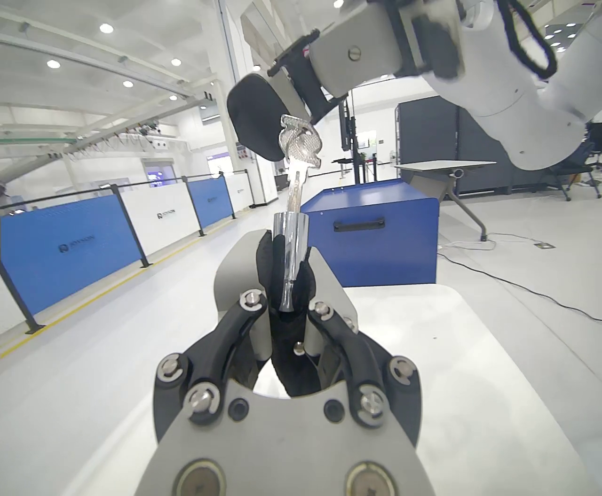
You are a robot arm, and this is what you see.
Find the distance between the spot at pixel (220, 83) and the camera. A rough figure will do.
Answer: 445 centimeters
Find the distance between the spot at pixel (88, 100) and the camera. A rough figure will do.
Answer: 440 centimeters
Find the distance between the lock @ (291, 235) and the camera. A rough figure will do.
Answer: 12 centimeters
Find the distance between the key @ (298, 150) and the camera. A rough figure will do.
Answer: 12 centimeters
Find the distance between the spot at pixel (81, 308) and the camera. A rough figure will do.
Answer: 228 centimeters
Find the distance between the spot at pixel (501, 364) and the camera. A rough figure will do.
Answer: 33 centimeters
